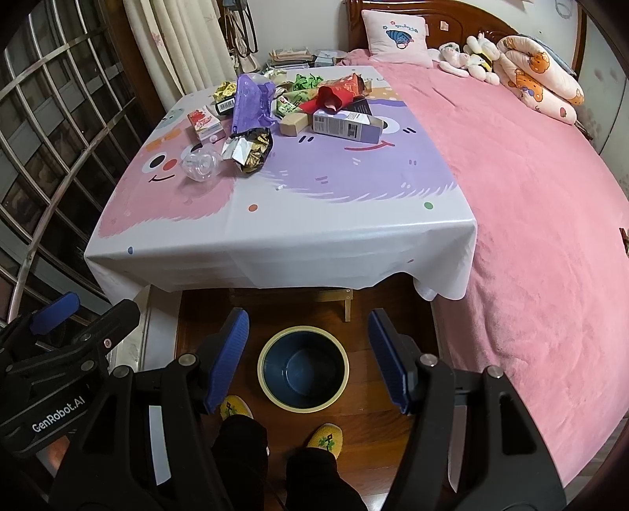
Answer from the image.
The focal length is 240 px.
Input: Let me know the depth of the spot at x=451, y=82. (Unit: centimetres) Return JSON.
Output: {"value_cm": 87.9}
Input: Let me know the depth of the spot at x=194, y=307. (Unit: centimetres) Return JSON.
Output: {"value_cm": 95.7}
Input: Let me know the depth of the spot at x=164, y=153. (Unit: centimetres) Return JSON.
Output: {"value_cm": 45.8}
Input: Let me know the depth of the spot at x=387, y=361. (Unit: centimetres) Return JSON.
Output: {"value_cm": 9.4}
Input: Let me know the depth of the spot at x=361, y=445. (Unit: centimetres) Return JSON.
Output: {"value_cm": 62.4}
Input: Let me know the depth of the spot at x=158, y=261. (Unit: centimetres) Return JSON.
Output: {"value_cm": 32.5}
